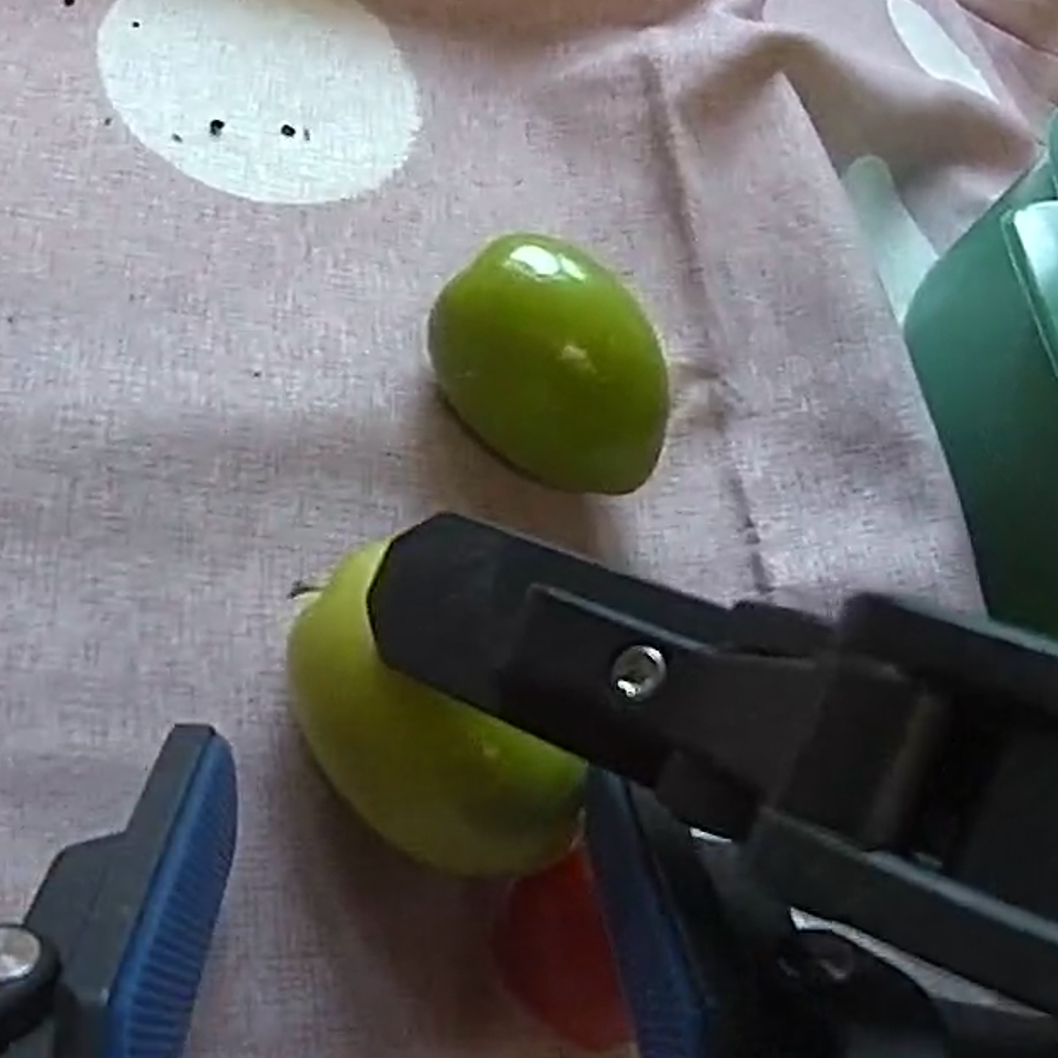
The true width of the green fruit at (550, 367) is 45 millimeters.
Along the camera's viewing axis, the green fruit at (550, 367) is 162 millimeters out.
